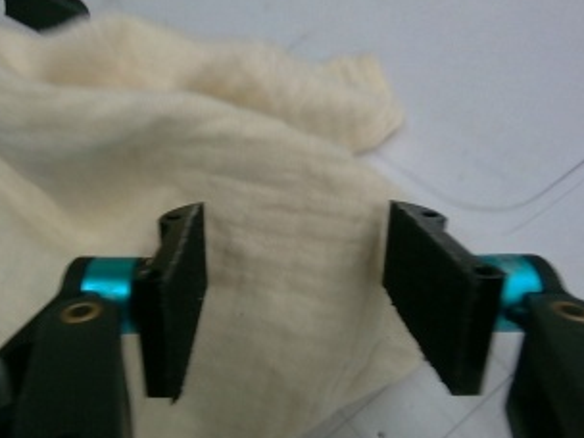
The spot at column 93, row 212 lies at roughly 149mm from the camera.
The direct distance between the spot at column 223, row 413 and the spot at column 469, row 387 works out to 60mm.
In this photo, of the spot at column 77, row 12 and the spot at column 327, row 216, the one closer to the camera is the spot at column 327, row 216.
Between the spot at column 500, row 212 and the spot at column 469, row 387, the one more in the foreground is the spot at column 469, row 387.
